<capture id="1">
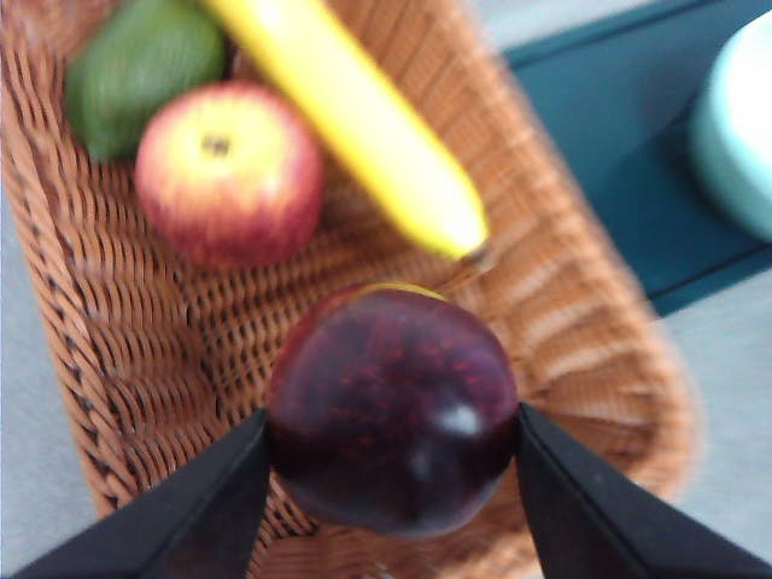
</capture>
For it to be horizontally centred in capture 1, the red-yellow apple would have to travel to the right.
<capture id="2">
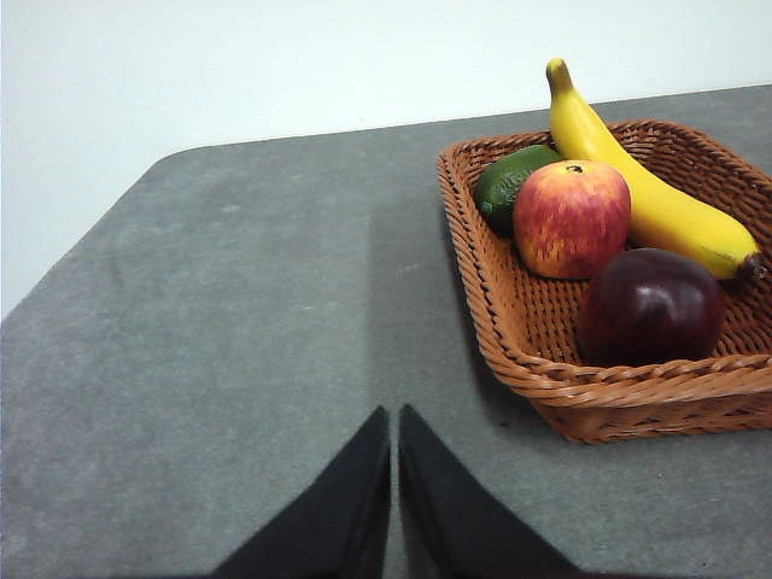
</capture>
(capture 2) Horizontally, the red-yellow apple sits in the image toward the right.
